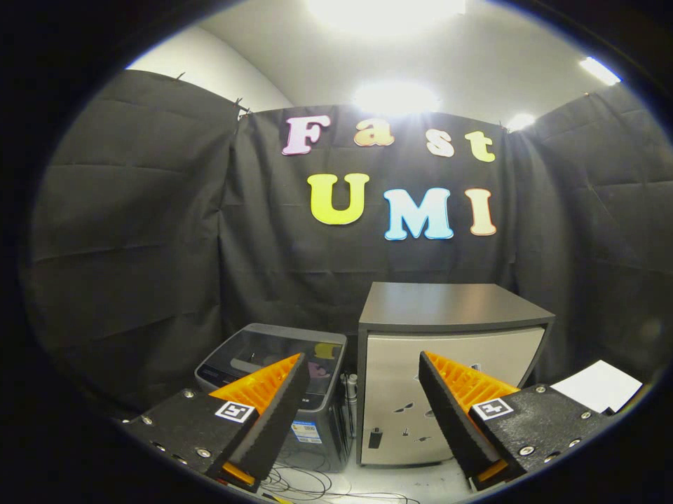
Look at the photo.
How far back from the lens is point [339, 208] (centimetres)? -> roughly 116.0 cm
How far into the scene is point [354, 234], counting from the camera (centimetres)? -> roughly 115.0 cm
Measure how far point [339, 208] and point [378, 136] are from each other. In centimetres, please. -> roughly 54.3 cm
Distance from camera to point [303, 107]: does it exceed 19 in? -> yes
